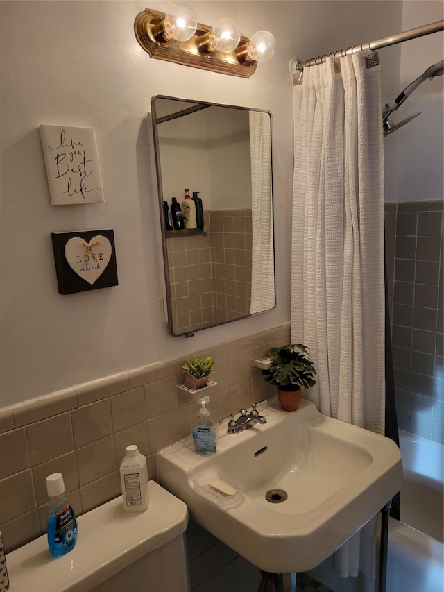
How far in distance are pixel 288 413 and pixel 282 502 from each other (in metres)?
0.30

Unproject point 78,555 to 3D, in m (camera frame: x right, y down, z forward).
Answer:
(-0.33, 0.60, 1.01)

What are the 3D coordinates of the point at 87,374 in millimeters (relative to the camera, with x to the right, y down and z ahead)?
(-358, 209, 1149)

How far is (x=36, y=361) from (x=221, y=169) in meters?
0.80

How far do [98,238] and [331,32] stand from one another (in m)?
1.28

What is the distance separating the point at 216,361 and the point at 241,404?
224mm

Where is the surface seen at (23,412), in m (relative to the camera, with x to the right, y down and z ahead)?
(-0.47, 0.28, 1.03)

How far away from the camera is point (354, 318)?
5.11 feet

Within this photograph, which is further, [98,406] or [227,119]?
[227,119]

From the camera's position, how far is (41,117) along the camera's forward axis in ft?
3.29

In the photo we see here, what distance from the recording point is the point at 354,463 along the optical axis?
141cm

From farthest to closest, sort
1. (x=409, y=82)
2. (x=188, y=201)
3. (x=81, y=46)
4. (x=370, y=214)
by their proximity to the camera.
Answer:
(x=409, y=82), (x=370, y=214), (x=188, y=201), (x=81, y=46)

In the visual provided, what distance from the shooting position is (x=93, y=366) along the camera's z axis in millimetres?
1158

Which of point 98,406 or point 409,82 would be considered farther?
point 409,82

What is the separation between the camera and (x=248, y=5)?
1395mm

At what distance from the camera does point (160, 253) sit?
126 centimetres

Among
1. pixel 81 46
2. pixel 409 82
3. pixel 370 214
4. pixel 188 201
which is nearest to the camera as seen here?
pixel 81 46

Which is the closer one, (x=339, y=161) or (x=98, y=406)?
(x=98, y=406)

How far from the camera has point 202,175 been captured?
133 centimetres

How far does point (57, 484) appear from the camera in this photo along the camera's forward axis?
101 centimetres

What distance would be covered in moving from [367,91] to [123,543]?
5.03 feet

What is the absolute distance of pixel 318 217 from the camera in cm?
154

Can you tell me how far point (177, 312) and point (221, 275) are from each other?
216mm
